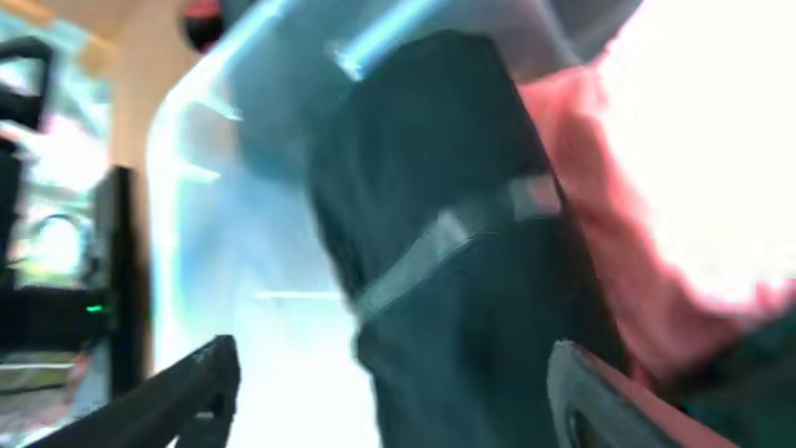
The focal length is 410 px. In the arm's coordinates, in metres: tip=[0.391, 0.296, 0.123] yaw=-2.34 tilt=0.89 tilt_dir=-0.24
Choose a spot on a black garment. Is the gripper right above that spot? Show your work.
Black garment: pixel (473, 274)
Spot straight below the gripper: (463, 366)
Gap right in the picture ≈ 0.006 m
Gap up in the picture ≈ 0.028 m
Picture right, in the arm's axes = (cos(yaw), sin(yaw)) = (cos(-2.34), sin(-2.34)) = (-0.696, -0.718)
Picture up, in the arm's axes = (-sin(yaw), cos(yaw)) = (0.718, -0.696)
Move = gap right × picture right + gap up × picture up = 0.006 × (-0.696, -0.718) + 0.028 × (0.718, -0.696) = (0.016, -0.024) m
Target = tip + move = (0.391, 0.296) + (0.016, -0.024) = (0.407, 0.272) m
Length of the move = √(0.016² + (-0.024)²) = 0.029 m
Lined up (within 0.02 m)? 0.029 ≥ 0.02, so no
